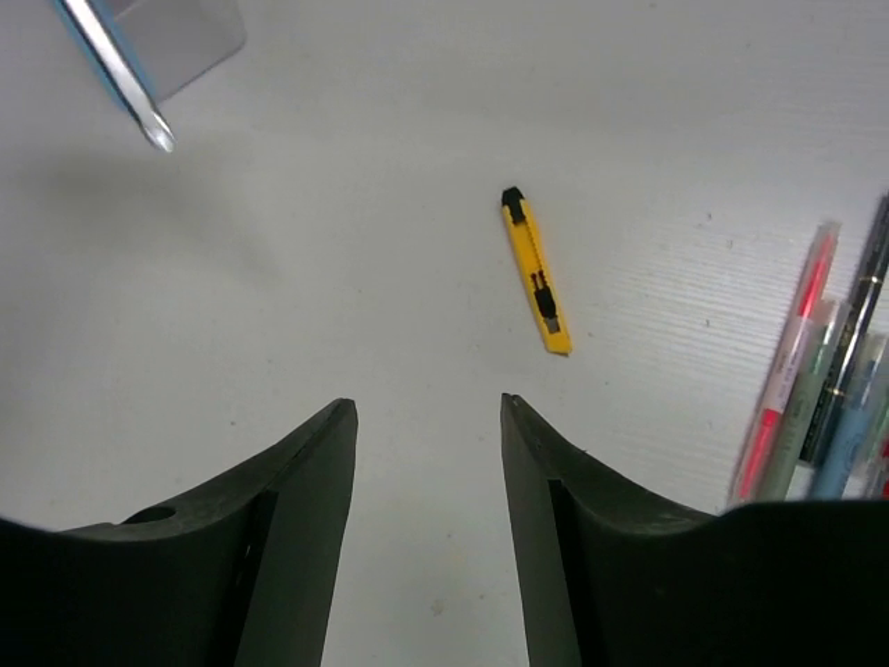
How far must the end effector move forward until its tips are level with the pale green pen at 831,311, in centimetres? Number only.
9.8
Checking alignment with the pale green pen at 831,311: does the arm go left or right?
right
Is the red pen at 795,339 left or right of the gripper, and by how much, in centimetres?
right by 17.7
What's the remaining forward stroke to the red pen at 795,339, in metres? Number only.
0.089
